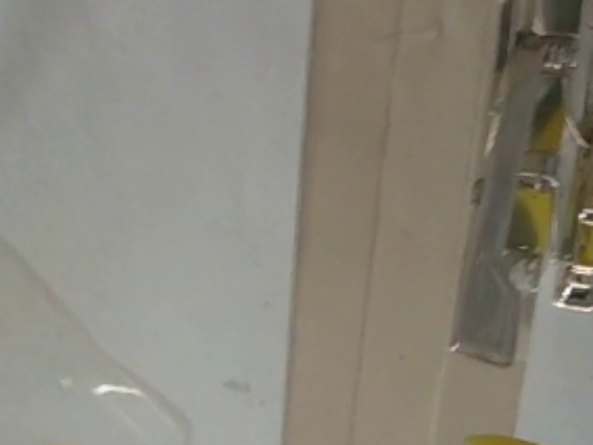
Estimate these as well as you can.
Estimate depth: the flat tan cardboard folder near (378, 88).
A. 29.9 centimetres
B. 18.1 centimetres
B
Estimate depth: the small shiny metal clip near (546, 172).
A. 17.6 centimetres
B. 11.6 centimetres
A
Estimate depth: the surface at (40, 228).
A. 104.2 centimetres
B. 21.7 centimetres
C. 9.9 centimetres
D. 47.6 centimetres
B
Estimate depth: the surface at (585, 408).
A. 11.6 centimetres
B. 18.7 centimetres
B
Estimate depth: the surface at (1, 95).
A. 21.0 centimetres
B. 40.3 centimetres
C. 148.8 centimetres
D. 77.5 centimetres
A
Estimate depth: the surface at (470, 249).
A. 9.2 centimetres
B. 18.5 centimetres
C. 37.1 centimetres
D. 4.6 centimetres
B
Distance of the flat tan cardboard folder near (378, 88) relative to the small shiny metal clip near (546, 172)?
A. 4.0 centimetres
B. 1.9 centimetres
A
